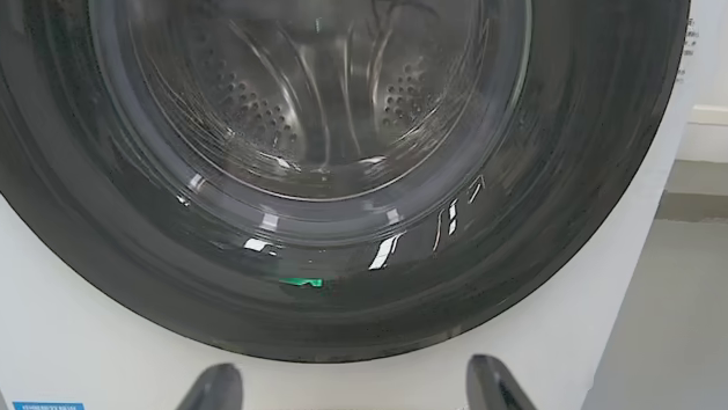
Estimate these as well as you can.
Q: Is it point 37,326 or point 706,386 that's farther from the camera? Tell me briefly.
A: It's point 706,386.
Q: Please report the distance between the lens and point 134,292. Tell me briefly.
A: The depth is 44.0 centimeters.
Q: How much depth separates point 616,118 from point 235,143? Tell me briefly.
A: Estimated 7.5 centimeters.
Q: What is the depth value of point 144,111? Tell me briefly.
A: Maybe 43.2 centimeters.
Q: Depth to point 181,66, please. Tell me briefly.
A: Looks like 43.6 centimeters.
